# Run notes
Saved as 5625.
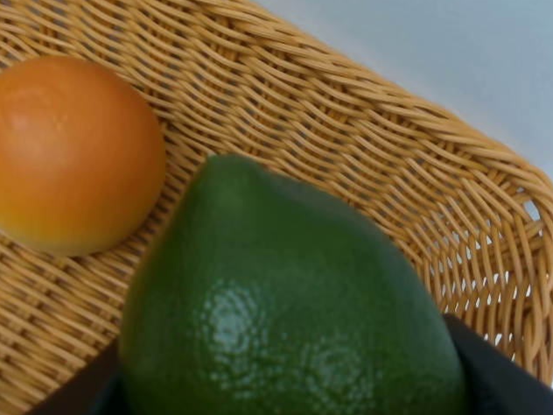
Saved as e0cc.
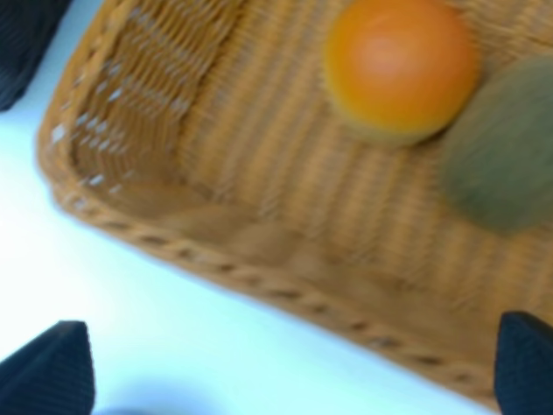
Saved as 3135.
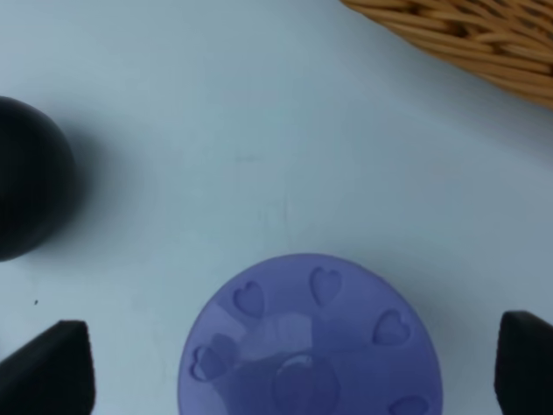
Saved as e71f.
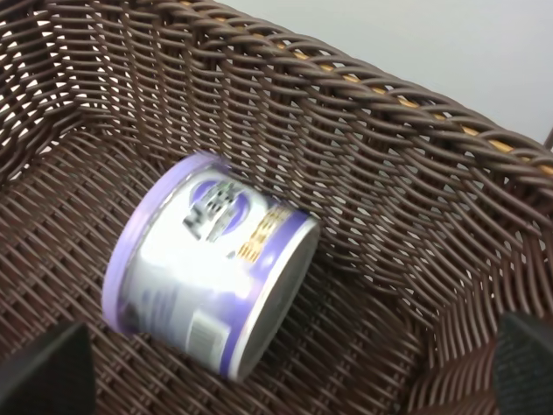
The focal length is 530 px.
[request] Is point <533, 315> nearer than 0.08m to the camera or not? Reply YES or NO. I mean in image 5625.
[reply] NO.
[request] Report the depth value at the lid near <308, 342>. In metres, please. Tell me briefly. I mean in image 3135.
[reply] The depth is 0.156m.
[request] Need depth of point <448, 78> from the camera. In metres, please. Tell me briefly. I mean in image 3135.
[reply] 0.226m or so.
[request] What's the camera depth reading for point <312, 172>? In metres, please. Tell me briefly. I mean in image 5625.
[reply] Its depth is about 0.219m.
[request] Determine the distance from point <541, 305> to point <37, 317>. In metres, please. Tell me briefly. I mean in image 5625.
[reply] Roughly 0.183m in a straight line.
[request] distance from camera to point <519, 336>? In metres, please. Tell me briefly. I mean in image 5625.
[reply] It's 0.190m away.
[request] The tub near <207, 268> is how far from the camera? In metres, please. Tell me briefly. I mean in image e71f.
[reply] I'd say 0.202m.
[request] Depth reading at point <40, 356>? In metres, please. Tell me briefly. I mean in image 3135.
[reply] 0.095m from the camera.
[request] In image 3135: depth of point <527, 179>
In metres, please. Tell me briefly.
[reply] Around 0.216m.
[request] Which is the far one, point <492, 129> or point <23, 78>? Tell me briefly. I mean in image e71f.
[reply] That's point <23, 78>.
